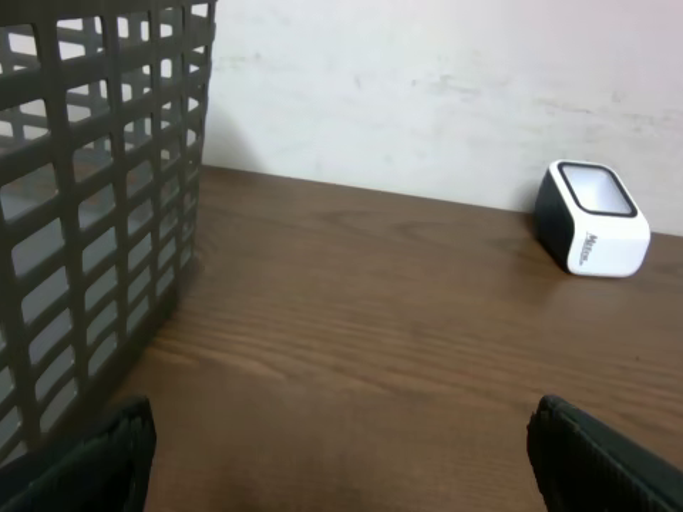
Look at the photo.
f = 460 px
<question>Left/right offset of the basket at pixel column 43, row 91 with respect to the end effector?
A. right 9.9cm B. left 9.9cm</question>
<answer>B</answer>
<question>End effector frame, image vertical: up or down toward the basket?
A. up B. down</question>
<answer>A</answer>
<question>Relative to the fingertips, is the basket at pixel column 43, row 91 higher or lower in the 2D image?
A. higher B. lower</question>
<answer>A</answer>
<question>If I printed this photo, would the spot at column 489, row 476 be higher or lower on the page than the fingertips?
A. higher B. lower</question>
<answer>B</answer>
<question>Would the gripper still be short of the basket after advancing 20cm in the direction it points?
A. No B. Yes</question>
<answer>A</answer>
